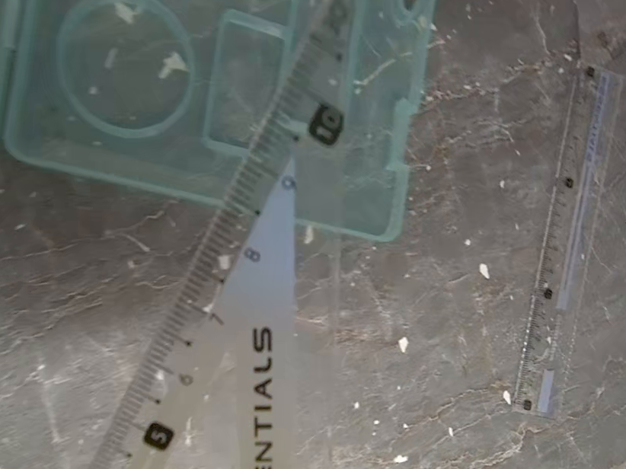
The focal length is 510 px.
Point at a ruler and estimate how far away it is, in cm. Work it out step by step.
Position in the image: (586, 141)
Opposite edges: (530, 413), (599, 70)
Span in the image = sqrt((599 - 530)^2 + (413 - 70)^2) = 350 px
Physical span: about 15.8 cm
Distance = focal length * physical span / span in the image = 510 * 15.8 / 350 = 23.0 cm
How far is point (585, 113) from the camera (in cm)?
24.5
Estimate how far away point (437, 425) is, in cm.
23.0
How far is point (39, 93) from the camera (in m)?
0.184
